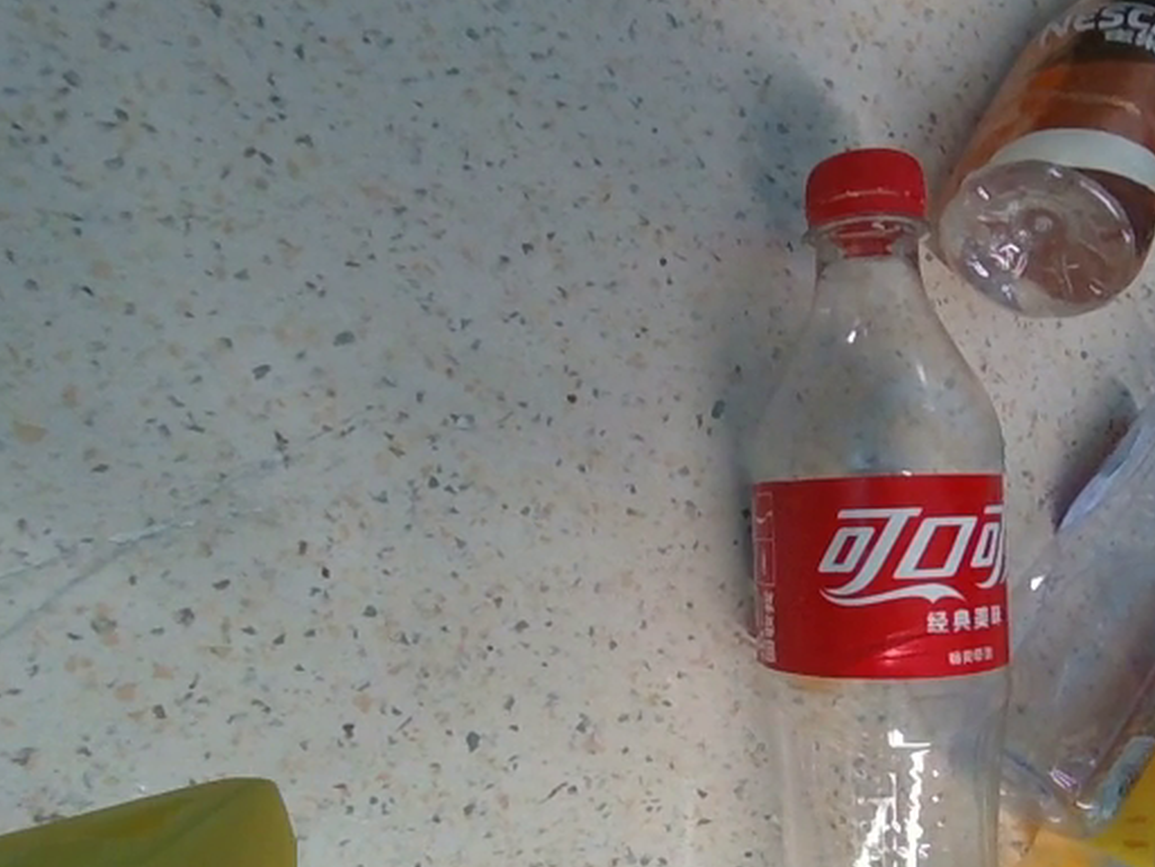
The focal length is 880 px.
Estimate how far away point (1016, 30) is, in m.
0.295
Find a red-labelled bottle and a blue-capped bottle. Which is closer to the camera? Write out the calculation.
Red-labelled bottle: pixel (879, 440), depth ~ 19.9 cm
Blue-capped bottle: pixel (1149, 564), depth ~ 30.6 cm
Comparison: 19.9 < 30.6
Closer: red-labelled bottle
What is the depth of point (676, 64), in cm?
23.5
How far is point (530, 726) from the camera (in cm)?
21.1
